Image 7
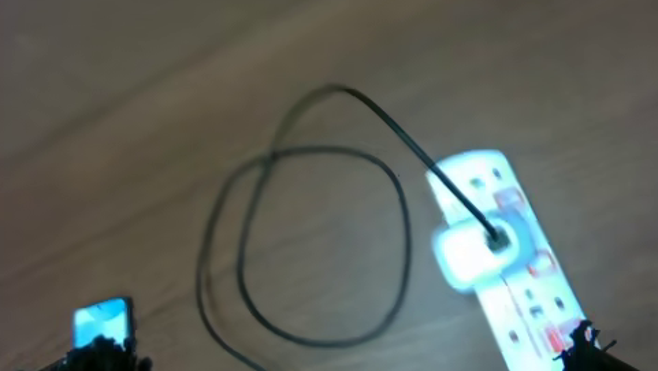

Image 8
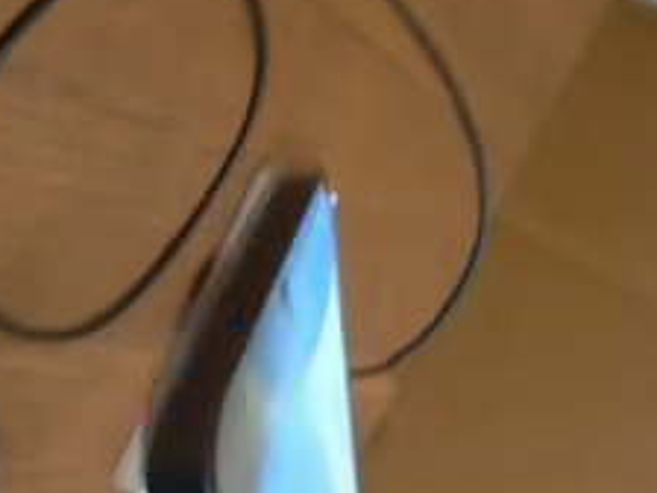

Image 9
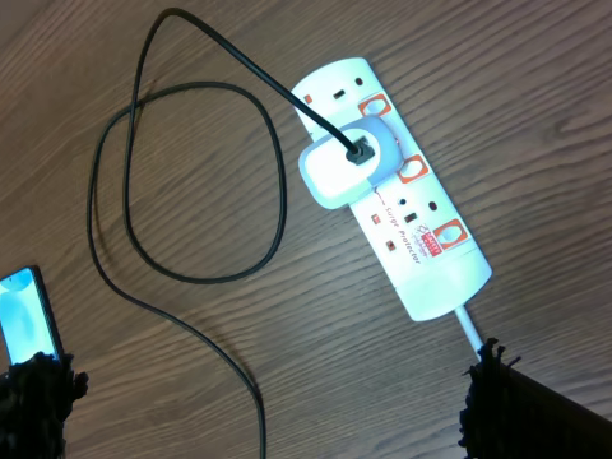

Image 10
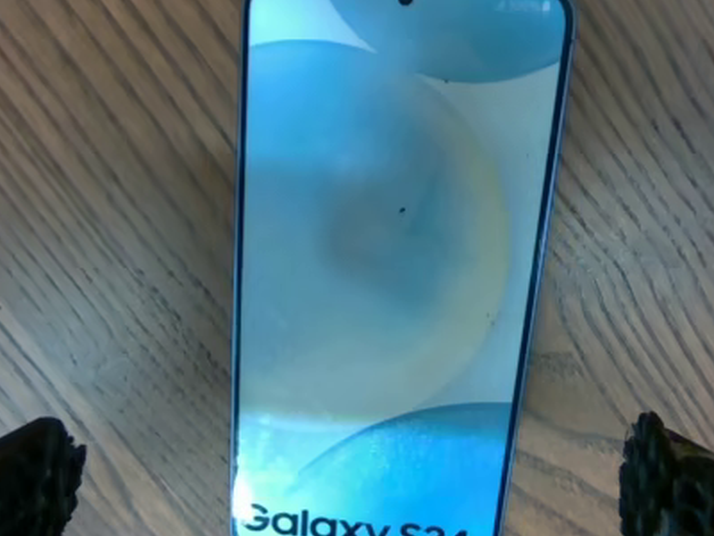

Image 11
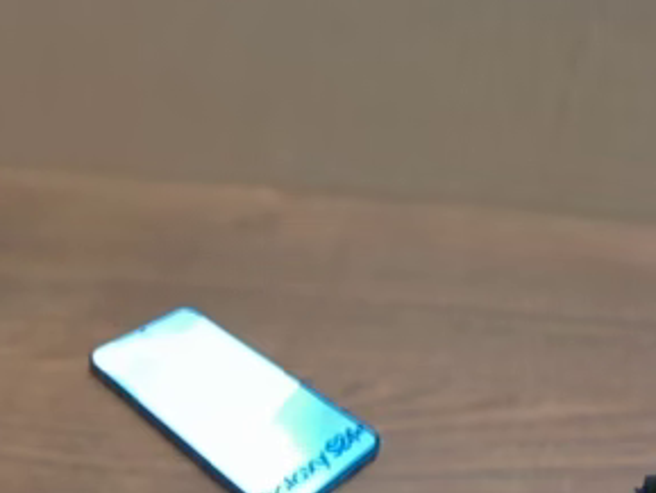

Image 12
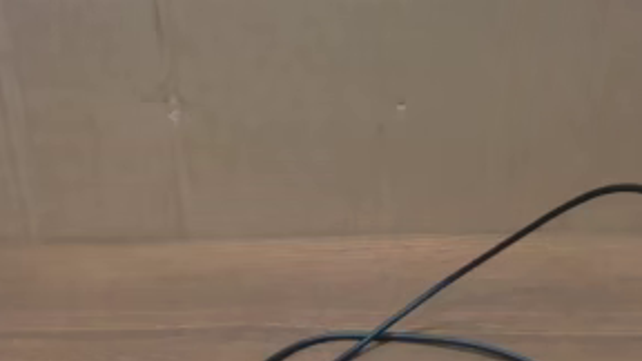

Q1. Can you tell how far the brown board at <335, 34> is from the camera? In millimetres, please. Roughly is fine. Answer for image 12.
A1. 592 millimetres.

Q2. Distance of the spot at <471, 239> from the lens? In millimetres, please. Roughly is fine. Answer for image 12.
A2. 619 millimetres.

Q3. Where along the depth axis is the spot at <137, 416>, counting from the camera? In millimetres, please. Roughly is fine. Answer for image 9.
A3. 409 millimetres.

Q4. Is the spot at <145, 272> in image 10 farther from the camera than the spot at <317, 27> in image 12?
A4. Nope.

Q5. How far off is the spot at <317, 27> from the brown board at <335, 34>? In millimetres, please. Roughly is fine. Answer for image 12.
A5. 15 millimetres.

